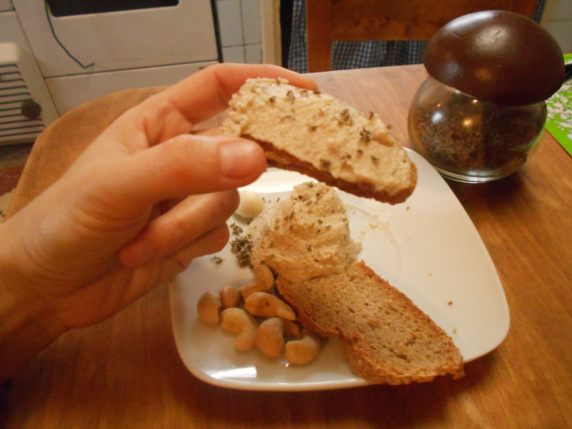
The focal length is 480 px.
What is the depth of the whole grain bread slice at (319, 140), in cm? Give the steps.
Edge pixels: (229, 105), (417, 173)
Physical size ≈ 9.0 cm
Apparent size = sqrt((417 - 229)^2 + (173 - 105)^2) = 200 px
Depth = focal length * physical size / apparent size = 480 * 9.0 / 200 = 21.6 cm
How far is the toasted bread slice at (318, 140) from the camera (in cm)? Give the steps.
Edge pixels: (229, 104), (416, 172)
Physical size ≈ 9.0 cm
Apparent size = sqrt((416 - 229)^2 + (172 - 104)^2) = 199 px
Depth = focal length * physical size / apparent size = 480 * 9.0 / 199 = 21.7 cm
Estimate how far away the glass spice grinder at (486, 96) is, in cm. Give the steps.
Edge pixels: (486, 10), (486, 181)
Physical size ≈ 11.9 cm
Apparent size = 181 - 10 = 171 px
Depth = focal length * physical size / apparent size = 480 * 11.9 / 171 = 33.4 cm
